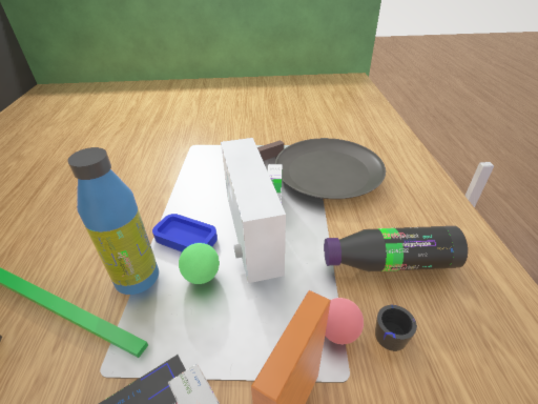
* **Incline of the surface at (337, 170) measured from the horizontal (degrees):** 0
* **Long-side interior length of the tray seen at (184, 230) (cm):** 6
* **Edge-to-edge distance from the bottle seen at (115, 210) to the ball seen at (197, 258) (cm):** 3
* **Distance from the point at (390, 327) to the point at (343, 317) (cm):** 6
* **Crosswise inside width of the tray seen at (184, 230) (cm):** 3
